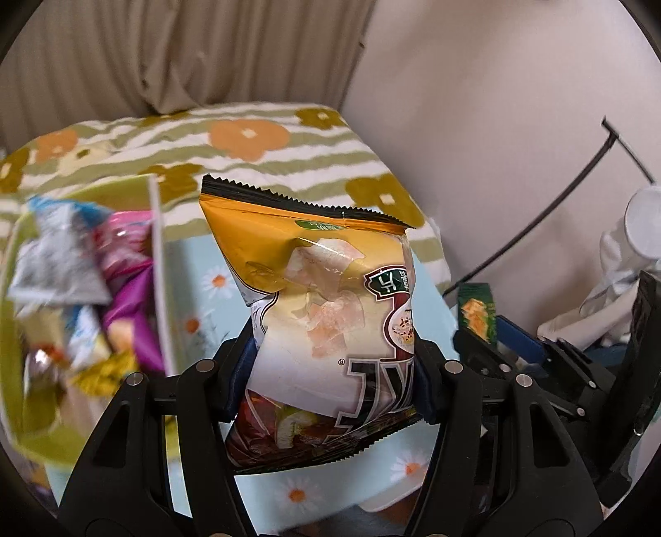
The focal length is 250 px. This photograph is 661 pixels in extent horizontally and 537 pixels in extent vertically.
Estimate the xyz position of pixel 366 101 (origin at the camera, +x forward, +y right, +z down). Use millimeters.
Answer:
(1164, 190, -802)

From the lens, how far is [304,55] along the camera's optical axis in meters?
1.070

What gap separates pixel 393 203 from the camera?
835 millimetres

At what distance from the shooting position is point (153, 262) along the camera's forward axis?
23.3cm

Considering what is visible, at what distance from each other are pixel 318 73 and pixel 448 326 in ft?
4.674

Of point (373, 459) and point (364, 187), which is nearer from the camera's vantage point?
point (373, 459)

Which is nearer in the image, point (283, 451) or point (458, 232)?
point (283, 451)

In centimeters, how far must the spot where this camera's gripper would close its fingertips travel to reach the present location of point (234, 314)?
22.5

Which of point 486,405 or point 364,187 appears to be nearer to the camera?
point 486,405

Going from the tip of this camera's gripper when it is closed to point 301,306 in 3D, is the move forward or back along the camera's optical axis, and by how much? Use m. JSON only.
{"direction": "back", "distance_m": 0.040}

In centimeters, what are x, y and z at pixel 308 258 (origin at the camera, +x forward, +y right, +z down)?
(9.0, -0.8, 0.1)

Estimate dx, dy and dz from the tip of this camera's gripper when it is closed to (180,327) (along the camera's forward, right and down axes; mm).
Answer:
(150, -195, 61)

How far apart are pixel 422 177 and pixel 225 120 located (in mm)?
839

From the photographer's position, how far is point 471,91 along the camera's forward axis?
25.87 inches

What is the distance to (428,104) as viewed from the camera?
0.843 meters

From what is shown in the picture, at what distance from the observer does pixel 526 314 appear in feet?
2.232

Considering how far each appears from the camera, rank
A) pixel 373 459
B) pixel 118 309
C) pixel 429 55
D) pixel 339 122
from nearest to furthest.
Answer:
pixel 118 309 → pixel 373 459 → pixel 429 55 → pixel 339 122

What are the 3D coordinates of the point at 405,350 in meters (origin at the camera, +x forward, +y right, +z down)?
(0.085, 0.027, 0.035)

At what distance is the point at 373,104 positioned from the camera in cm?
112.6

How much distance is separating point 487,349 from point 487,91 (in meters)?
0.866

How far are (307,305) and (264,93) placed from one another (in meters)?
1.485

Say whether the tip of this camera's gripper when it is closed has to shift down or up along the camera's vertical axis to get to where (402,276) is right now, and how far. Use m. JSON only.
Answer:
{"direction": "up", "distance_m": 0.026}

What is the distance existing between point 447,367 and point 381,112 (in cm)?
127.1

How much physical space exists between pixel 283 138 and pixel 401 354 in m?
0.964

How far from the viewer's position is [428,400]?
0.223 ft

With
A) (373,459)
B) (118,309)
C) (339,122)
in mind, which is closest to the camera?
(118,309)

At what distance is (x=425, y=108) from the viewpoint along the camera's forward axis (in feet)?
2.837
